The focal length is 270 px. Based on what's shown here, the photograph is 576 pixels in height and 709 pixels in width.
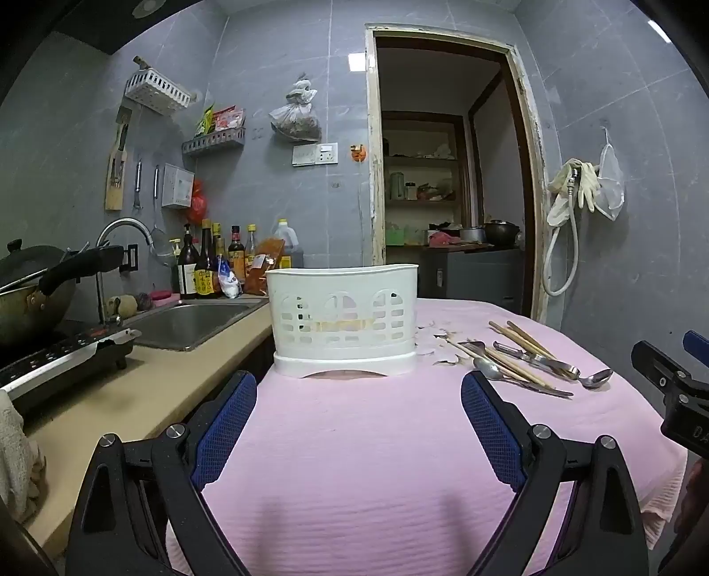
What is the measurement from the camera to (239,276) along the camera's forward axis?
92.8 cm

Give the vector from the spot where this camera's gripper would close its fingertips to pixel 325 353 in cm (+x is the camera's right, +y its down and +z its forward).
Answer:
(-3.6, 2.8, 18.2)

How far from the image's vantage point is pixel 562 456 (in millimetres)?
50

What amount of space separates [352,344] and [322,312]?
5.0cm

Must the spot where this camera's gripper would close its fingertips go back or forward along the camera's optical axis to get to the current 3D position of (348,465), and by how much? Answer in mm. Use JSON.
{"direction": "forward", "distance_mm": 37}

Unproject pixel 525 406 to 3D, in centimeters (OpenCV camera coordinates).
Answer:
(16.7, 10.6, 21.6)

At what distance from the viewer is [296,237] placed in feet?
2.97

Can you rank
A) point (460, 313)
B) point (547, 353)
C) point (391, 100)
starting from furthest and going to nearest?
point (391, 100) > point (460, 313) > point (547, 353)

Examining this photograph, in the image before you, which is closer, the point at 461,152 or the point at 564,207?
the point at 564,207

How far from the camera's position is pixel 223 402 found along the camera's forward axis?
8.2cm

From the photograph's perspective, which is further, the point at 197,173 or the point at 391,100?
the point at 391,100

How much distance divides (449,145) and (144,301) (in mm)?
2424

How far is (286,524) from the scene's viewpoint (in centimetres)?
11.2

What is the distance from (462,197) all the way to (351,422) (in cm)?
223.6

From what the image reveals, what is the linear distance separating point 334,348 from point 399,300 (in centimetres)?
9.4

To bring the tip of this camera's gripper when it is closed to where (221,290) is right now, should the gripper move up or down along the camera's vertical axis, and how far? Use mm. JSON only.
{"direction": "up", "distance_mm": 65}

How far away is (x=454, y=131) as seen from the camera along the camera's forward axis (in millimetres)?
1916

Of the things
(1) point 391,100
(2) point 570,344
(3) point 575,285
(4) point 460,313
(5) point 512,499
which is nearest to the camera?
(5) point 512,499

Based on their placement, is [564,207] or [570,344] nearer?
[570,344]

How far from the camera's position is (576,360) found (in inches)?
11.60

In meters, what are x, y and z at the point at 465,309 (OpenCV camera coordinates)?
(0.264, 0.023, 0.622)

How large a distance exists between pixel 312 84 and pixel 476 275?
1.20m

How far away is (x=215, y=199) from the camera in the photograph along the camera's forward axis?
3.118 feet

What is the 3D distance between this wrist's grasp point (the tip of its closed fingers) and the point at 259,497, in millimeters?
109

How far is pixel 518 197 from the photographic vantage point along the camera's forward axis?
4.268 feet

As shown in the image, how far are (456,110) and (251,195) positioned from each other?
2.00 m

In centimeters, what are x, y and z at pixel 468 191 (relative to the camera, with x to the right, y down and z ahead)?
(92.3, -88.6, 198.1)
